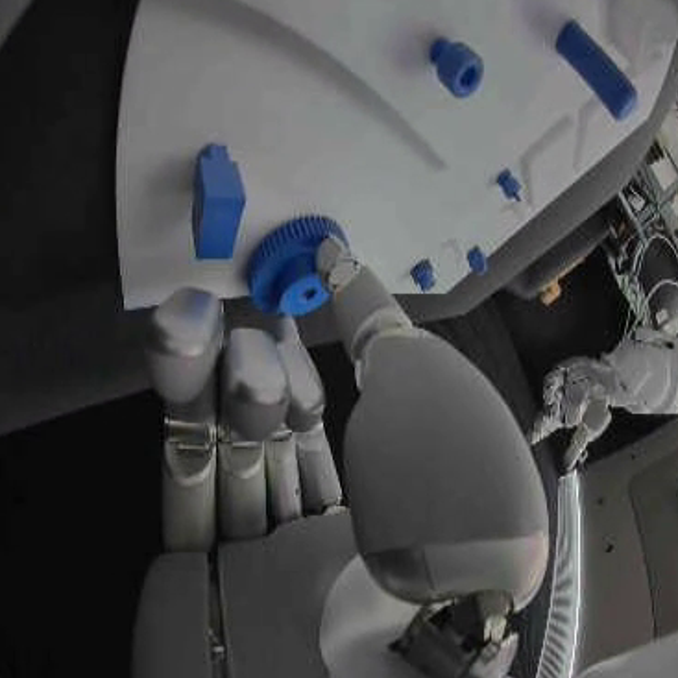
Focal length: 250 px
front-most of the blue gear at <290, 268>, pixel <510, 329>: The blue gear at <290, 268>.
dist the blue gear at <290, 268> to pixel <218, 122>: 7.0 cm.
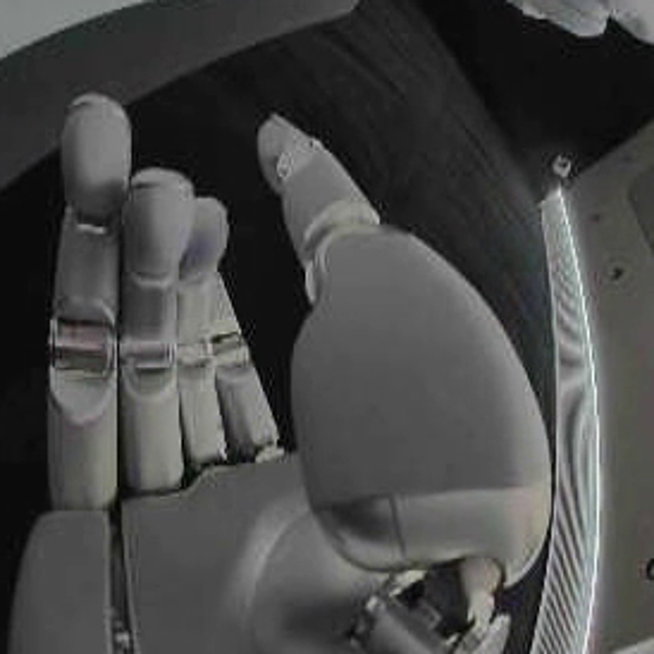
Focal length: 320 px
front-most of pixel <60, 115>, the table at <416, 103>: Pixel <60, 115>.
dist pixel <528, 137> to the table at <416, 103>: 155.2 cm.
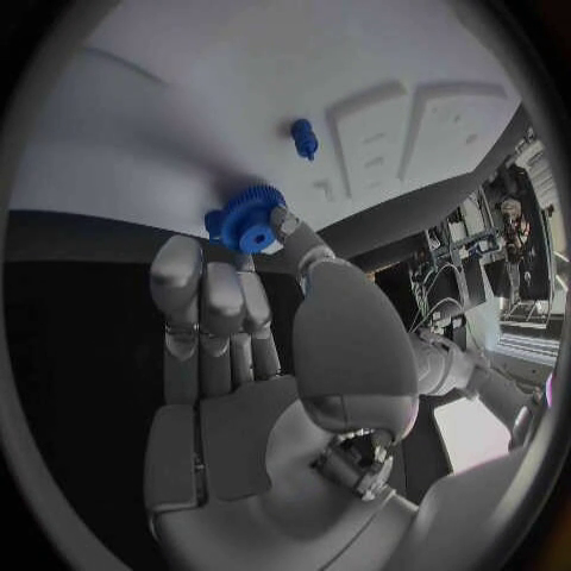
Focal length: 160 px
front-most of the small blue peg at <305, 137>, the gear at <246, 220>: The small blue peg.
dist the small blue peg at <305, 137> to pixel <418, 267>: 149.7 cm.
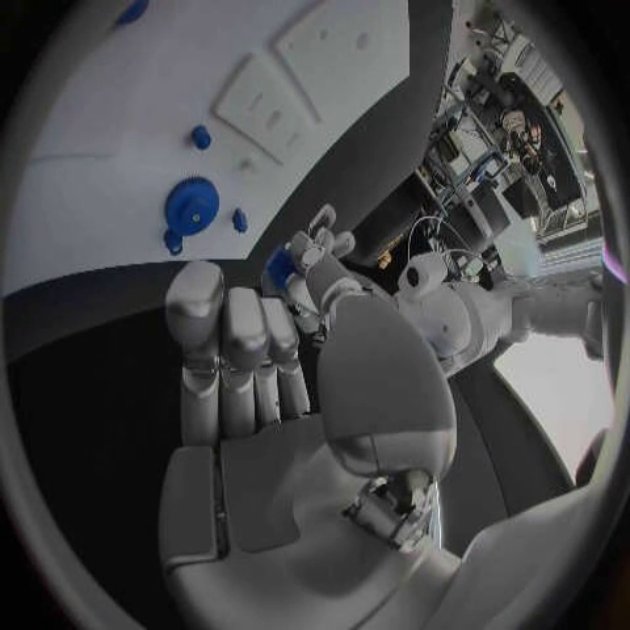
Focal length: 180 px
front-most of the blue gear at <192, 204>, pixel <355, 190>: The blue gear at <192, 204>.
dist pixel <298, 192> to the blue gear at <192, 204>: 18.2 cm.
